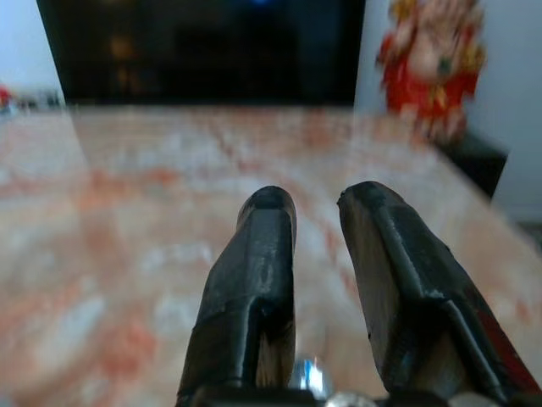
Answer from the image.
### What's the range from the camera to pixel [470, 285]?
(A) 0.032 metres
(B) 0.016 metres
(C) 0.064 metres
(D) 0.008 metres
(C)

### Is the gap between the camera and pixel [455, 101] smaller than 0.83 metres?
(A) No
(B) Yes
(A)

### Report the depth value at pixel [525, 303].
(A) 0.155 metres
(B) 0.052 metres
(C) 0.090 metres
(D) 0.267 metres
(D)

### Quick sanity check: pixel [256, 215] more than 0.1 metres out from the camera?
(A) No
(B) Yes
(A)

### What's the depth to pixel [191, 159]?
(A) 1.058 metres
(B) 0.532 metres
(B)

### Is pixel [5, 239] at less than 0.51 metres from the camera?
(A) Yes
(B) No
(A)

